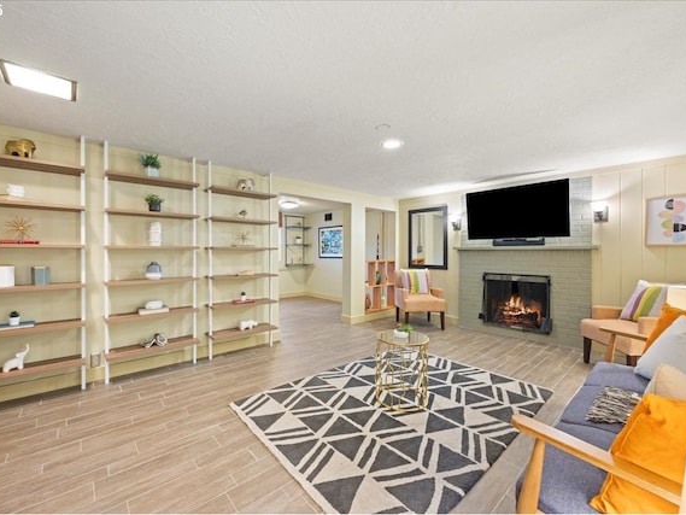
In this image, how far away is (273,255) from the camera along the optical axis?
172 inches

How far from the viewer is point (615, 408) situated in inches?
67.2

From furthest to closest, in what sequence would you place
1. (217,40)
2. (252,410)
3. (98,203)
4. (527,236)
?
1. (527,236)
2. (98,203)
3. (252,410)
4. (217,40)

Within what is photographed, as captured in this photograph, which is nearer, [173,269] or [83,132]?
[83,132]

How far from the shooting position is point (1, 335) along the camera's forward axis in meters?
2.49

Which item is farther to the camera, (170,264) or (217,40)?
(170,264)

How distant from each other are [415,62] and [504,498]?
94.6 inches

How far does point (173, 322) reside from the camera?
11.7ft

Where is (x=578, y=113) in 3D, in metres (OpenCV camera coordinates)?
(1.81, -1.11, 2.48)

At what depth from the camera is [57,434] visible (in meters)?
2.15

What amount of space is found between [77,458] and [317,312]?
4.90 meters

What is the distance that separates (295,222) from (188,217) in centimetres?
561

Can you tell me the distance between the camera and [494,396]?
2.81m

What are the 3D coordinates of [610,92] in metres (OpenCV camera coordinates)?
(1.78, -1.11, 2.15)

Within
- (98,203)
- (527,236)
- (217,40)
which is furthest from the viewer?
(527,236)

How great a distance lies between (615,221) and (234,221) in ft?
15.7

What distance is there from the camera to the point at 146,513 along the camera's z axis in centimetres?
151

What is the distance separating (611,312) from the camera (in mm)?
3817

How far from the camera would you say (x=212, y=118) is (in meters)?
2.50

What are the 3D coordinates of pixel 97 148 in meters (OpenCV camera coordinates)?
(-2.47, -1.09, 3.04)

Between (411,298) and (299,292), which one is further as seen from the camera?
(299,292)

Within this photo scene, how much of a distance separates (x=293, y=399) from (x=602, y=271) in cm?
417

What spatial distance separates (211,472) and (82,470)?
77 centimetres
